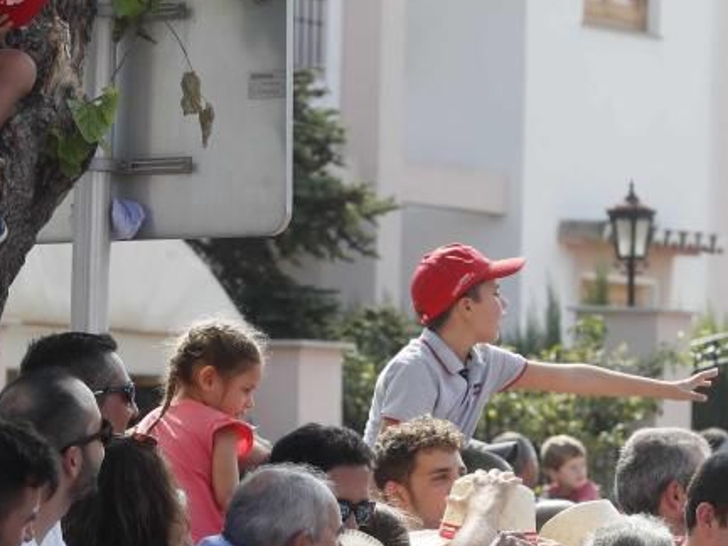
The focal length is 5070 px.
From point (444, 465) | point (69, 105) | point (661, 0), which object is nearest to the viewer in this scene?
point (69, 105)

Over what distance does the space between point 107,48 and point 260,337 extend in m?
1.37

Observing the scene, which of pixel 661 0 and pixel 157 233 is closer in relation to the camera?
pixel 157 233

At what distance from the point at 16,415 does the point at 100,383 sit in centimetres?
137

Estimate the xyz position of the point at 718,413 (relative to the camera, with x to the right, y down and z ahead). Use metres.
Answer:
(2.80, 1.11, 40.08)

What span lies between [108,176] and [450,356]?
2.91m

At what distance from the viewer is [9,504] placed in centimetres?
1061

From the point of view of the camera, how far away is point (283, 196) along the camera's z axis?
14.1m

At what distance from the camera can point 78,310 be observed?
1439cm

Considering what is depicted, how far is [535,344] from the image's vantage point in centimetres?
3951

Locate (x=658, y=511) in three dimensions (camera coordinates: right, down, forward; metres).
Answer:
(0.98, 0.79, 16.91)

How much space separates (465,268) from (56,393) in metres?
5.15

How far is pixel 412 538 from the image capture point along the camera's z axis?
14.7 m

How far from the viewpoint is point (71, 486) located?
1209 cm

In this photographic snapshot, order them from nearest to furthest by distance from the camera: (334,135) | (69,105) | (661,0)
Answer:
(69,105), (334,135), (661,0)

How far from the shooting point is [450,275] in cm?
1704

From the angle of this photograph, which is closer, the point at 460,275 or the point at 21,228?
the point at 21,228

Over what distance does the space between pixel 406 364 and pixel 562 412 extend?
724 inches

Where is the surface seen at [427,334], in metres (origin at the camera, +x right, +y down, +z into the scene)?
(0.21, 0.21, 17.19)

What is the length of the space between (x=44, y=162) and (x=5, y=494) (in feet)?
7.86

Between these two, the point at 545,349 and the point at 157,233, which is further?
the point at 545,349

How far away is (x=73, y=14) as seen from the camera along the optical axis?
1305 cm

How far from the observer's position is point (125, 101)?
14506mm
